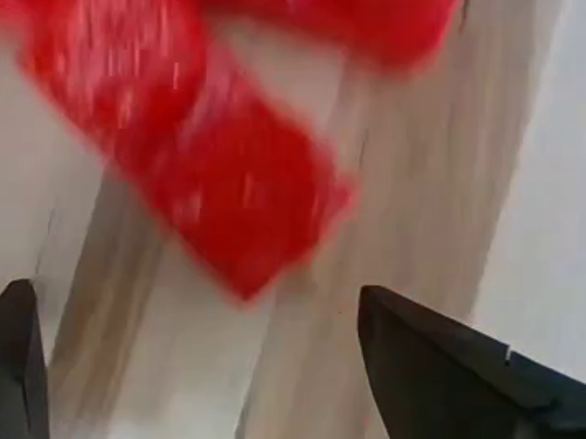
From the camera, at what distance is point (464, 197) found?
0.13 meters

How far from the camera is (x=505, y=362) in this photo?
0.07m

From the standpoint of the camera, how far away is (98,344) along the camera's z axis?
0.11 m

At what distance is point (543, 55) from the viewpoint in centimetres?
13.1

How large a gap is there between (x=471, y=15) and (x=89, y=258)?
0.333ft

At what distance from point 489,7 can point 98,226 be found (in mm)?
101

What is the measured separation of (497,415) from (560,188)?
0.08m

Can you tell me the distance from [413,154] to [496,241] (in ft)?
0.09

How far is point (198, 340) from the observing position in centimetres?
11.5

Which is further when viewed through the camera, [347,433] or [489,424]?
[347,433]

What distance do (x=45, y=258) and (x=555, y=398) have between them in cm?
9.4

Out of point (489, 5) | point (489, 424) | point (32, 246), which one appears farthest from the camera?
point (489, 5)

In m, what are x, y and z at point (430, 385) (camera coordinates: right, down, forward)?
(0.020, 0.024, 0.082)

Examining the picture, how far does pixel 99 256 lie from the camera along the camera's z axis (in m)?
0.11

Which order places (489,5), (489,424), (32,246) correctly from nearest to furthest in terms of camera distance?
1. (489,424)
2. (32,246)
3. (489,5)

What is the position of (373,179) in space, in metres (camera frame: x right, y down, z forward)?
(0.017, -0.009, 0.123)

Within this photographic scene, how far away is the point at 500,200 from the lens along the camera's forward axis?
12.9 centimetres

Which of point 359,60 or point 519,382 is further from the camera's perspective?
point 359,60

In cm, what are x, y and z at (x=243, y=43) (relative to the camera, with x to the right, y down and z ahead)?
(-1.1, -3.9, 11.7)

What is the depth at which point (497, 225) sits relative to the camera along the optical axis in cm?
12.9

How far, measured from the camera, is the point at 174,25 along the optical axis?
0.300 ft

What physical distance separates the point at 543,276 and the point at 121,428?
101 millimetres

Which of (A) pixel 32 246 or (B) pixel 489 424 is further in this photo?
(A) pixel 32 246
